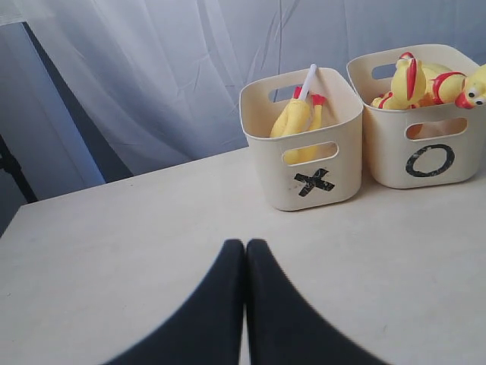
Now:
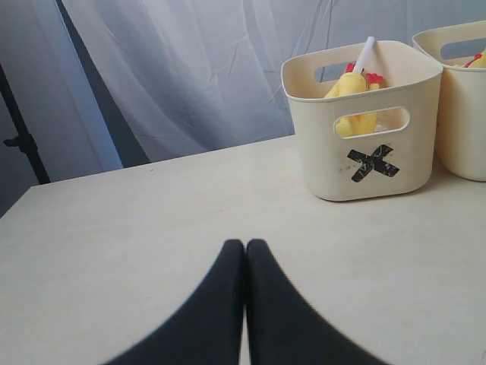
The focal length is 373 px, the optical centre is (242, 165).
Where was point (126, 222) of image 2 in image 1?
[115, 238]
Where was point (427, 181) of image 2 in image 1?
[358, 191]
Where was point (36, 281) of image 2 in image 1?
[46, 297]
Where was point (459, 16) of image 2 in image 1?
[391, 32]
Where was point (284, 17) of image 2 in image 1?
[240, 39]
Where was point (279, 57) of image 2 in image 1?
[238, 73]
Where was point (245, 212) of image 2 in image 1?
[216, 224]
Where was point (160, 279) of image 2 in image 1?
[151, 288]
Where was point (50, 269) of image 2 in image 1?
[56, 285]
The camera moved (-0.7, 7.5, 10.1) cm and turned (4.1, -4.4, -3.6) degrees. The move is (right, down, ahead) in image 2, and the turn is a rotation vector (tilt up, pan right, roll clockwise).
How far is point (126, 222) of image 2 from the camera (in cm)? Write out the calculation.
Same point in image 1: (115, 238)
Lens distortion: small
Without the rotation = (115, 238) rotated by (-4.1, 4.4, 3.6) degrees = (139, 257)
Parallax in y = 257 - 222 = 35 px
Pixels from centre = 257 - 165 = 92 px
Depth = (focal length × move down - pixels from centre × move ahead) / parallax = (373 × 7.5 - 92 × 10.1) / 35 = (2797.5 - 929.2) / 35 = 1868.3 / 35 = 53.4 cm
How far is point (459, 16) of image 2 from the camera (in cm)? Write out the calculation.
Same point in image 1: (391, 32)
Lens distortion: small
Without the rotation = (391, 32) rotated by (-4.1, 4.4, 3.6) degrees = (429, 68)
Parallax in y = 68 - 16 = 52 px
Pixels from centre = 68 - 165 = -97 px
Depth = (focal length × move down - pixels from centre × move ahead) / parallax = (373 × 7.5 - (-97) × 10.1) / 52 = (2797.5 - (-979.7)) / 52 = 3777.2 / 52 = 72.6 cm
